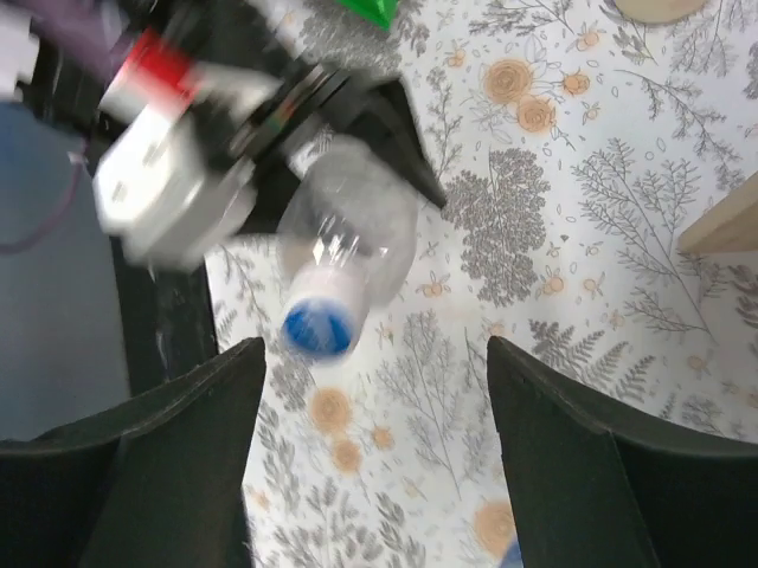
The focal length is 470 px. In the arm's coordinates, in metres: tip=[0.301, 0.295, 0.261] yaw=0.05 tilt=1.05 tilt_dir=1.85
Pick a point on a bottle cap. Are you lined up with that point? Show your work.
Bottle cap: pixel (327, 307)
Going straight down, the gripper lands at: (490, 350)
Gap right in the picture ≈ -0.018 m
Gap up in the picture ≈ 0.014 m
Picture right, in the arm's axes = (cos(yaw), sin(yaw)) = (cos(0.05), sin(0.05)) = (0.999, 0.050)
Picture up, in the arm's axes = (-sin(yaw), cos(yaw)) = (-0.050, 0.999)
Move = gap right * picture right + gap up * picture up = -0.018 * (0.999, 0.050) + 0.014 * (-0.050, 0.999) = (-0.019, 0.013) m
New position = tip + move = (0.301, 0.295) + (-0.019, 0.013) = (0.282, 0.308) m
Length of the move = sqrt((-0.019)^2 + 0.013^2) = 0.023 m
Lined up (within 0.02 m)? 0.023 >= 0.02, so no
